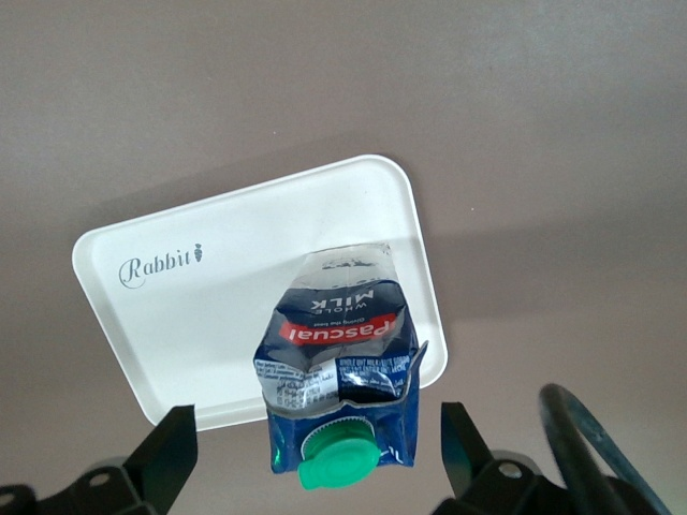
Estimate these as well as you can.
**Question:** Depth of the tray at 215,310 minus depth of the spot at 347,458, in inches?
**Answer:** It's 9 inches deeper.

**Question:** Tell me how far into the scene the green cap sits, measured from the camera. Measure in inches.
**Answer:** Approximately 6 inches.

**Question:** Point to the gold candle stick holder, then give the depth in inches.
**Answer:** I don't see any gold candle stick holder in this image.

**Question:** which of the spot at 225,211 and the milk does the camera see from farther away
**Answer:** The farther one is the spot at 225,211.

